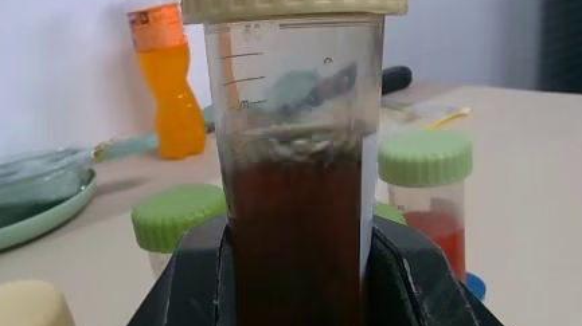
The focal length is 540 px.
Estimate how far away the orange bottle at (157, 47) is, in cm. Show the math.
True span ≈ 5.7 cm
Opposite edges: (137, 53), (186, 41)
Span in the image = √((186 − 137)² + (53 − 41)²) = 50 px
Distance from the camera = focal length × true span ÷ span in the image = 540 × 5.7 ÷ 50 = 61.6 cm
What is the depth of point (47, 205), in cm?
48.3
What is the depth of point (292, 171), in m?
0.076
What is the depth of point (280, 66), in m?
0.073
